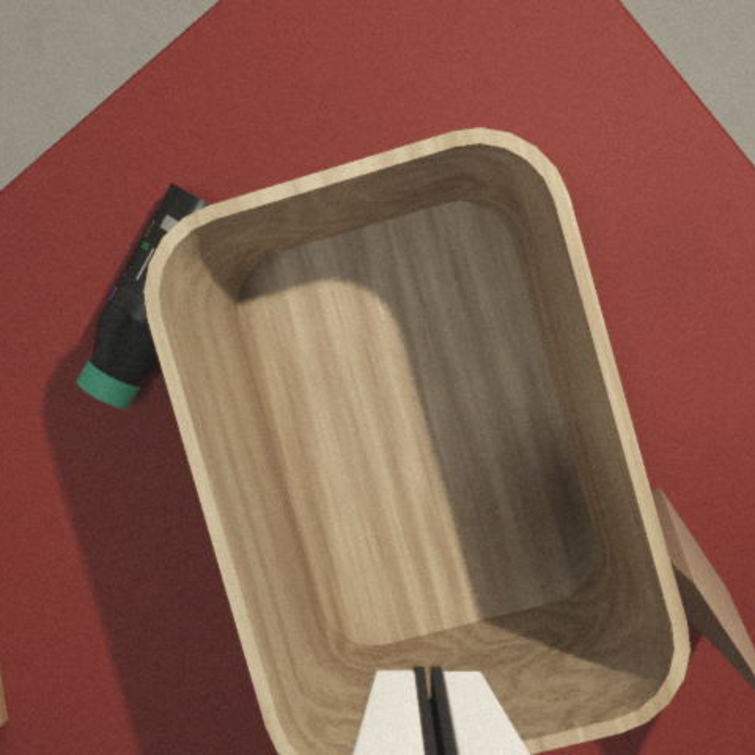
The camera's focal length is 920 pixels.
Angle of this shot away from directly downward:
4 deg
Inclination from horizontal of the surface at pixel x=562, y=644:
90 deg
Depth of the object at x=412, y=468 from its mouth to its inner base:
5.8 inches
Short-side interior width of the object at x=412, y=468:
5.9 inches
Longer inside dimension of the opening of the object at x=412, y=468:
8.5 inches
